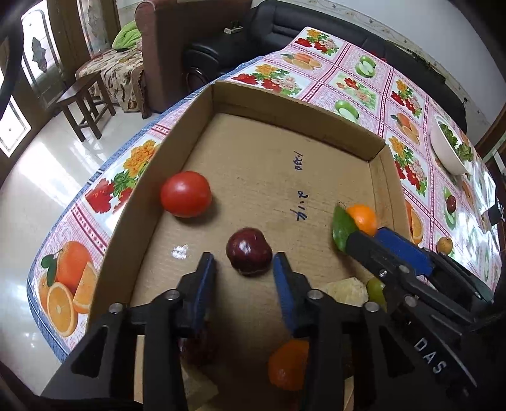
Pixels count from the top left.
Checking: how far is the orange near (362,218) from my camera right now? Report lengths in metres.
0.122 m

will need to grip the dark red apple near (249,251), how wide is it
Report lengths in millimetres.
26 mm

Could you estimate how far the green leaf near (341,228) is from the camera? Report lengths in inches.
4.9 in

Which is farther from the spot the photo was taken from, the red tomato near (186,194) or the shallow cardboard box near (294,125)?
The shallow cardboard box

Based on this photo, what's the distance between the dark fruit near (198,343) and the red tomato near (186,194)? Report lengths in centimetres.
9.1 cm

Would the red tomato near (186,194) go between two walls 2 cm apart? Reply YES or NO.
NO

